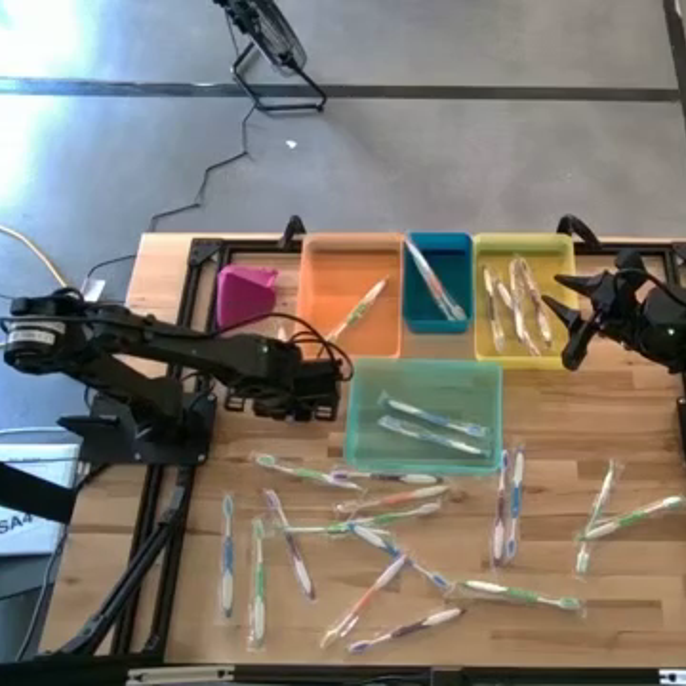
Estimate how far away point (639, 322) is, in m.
0.815
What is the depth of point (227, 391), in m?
0.975
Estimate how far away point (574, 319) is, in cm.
84.0
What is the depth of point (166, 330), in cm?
73.4
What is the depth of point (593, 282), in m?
0.859
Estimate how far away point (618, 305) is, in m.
0.792
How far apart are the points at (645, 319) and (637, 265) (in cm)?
8.6
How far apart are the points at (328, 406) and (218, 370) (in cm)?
22.1
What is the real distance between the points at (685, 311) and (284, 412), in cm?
60.5
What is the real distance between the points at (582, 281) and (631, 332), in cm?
11.1
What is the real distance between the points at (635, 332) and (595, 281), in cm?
9.5
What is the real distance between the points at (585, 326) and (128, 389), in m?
0.634
